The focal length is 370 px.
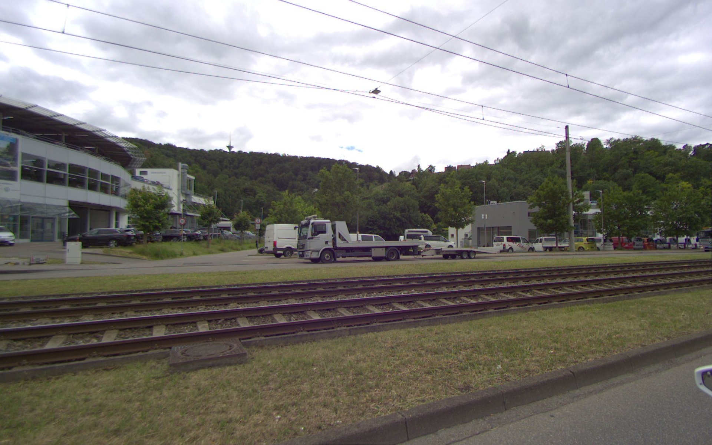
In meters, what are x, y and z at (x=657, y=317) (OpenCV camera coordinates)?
(4.89, 1.46, 5.98)

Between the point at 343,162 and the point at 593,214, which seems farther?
the point at 593,214

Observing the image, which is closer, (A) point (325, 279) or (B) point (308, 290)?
(B) point (308, 290)

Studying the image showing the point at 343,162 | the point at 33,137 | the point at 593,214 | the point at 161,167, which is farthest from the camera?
the point at 161,167

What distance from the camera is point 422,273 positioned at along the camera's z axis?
40.9ft

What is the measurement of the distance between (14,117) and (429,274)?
46.0 metres

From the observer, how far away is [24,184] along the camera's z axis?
33555 millimetres

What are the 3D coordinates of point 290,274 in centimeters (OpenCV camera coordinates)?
(-219, 153, 1169)

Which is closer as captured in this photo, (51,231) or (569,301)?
(569,301)

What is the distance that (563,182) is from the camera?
1531 inches

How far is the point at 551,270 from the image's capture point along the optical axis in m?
15.2

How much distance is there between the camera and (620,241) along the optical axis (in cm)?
4711

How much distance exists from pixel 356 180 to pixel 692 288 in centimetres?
2211

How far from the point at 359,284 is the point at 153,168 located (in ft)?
237

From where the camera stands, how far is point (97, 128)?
3995 cm

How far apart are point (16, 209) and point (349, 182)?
3804 centimetres

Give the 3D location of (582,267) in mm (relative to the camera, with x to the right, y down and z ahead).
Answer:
(9886, 1816, 16135)

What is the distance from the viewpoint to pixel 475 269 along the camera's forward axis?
14471 mm

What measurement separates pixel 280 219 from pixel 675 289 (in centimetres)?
3003

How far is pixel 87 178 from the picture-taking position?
4839cm

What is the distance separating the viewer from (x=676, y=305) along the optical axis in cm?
700

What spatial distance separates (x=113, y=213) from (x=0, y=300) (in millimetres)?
47422

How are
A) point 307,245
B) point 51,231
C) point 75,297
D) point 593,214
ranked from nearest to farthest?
point 75,297, point 307,245, point 51,231, point 593,214
